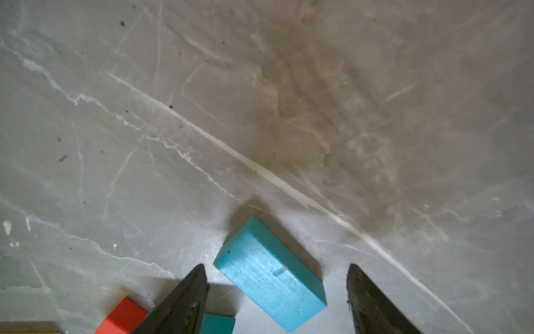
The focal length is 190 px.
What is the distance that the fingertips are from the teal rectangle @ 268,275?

0.3 in

